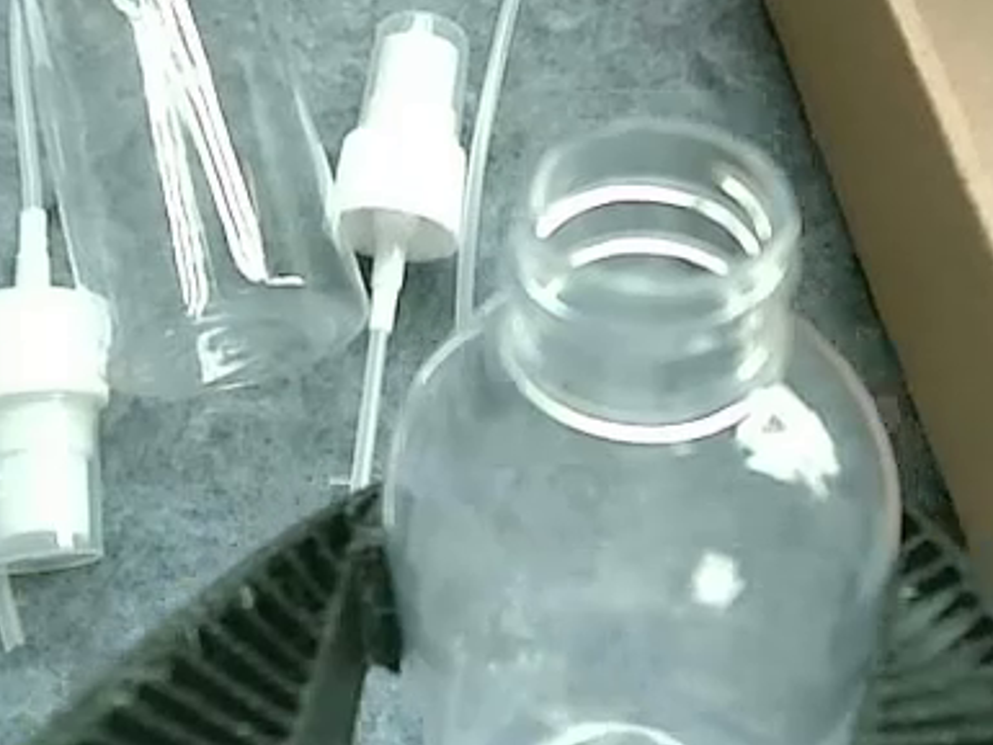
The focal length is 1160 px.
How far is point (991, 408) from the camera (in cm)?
19.0
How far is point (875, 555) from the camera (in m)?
0.11
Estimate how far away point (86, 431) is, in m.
0.18
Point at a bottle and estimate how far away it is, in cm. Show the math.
Pixel: (550, 589)
Edge pixels: (388, 519), (896, 519)
Size in pixels = 896 − 388 = 508 px
True size ≈ 4.9 cm
Depth = focal length × true size / size in pixels = 1160 × 4.9 / 508 = 11.2 cm
